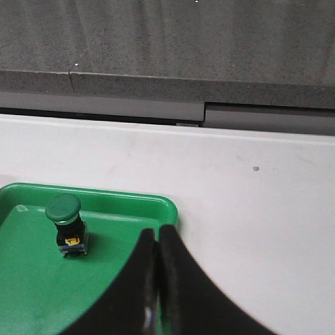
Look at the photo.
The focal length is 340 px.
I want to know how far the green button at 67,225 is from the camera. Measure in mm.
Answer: 377mm
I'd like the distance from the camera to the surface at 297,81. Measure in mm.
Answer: 521mm
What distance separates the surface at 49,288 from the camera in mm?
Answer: 388mm
